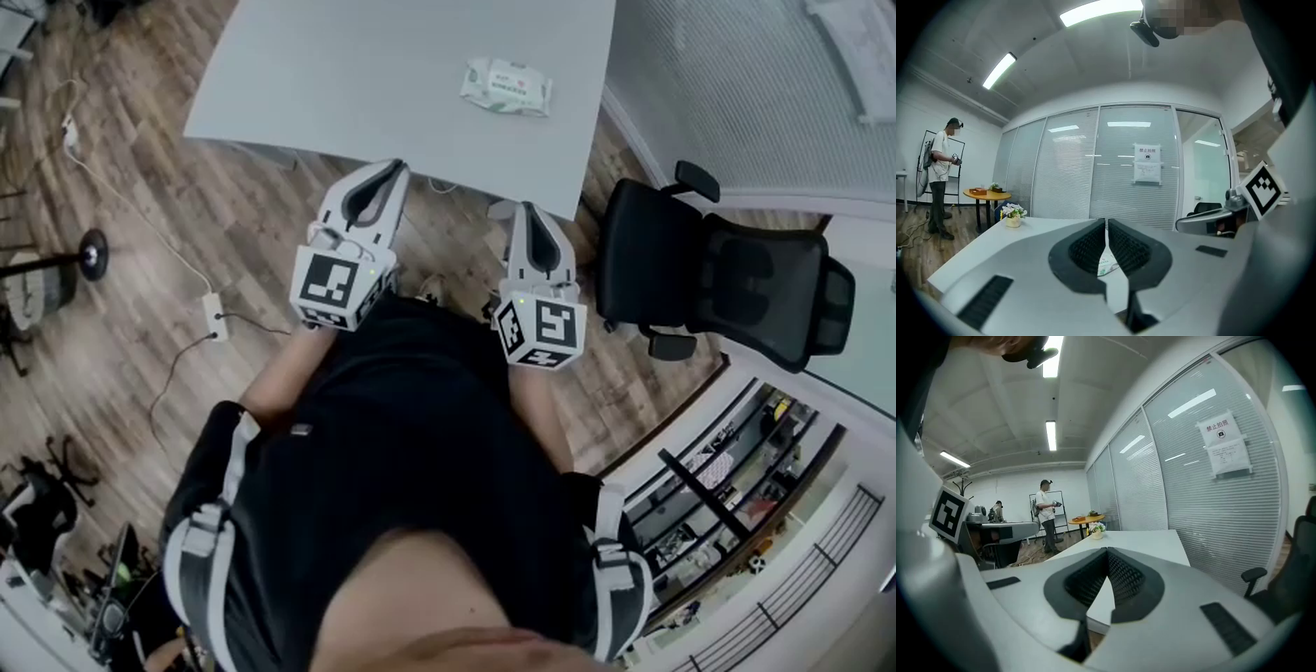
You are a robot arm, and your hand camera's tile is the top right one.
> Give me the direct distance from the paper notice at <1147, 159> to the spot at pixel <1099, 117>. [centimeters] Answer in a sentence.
I'd say 97 cm.
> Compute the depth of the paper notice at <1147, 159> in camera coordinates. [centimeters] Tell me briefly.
119 cm, roughly.
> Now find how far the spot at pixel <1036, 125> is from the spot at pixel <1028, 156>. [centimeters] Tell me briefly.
About 76 cm, straight-line.
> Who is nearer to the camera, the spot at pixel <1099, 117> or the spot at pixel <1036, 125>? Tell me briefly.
Looks like the spot at pixel <1099, 117>.
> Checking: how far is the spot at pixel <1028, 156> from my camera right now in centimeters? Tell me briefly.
172 cm or so.
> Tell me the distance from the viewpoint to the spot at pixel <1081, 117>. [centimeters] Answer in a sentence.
The depth is 155 cm.
